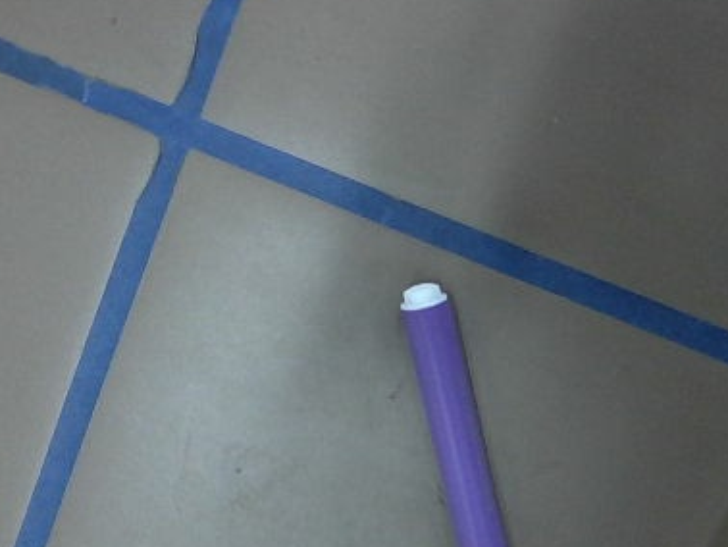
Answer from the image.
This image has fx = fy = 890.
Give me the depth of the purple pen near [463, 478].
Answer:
It's roughly 27.4 cm from the lens.
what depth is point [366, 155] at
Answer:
27.4 cm from the camera.
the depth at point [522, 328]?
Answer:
27.7 cm or so.
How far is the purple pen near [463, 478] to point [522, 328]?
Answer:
Just about 5.0 cm.
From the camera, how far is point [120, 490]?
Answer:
Close to 29.3 cm.
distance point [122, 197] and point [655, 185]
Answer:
About 16.4 cm.
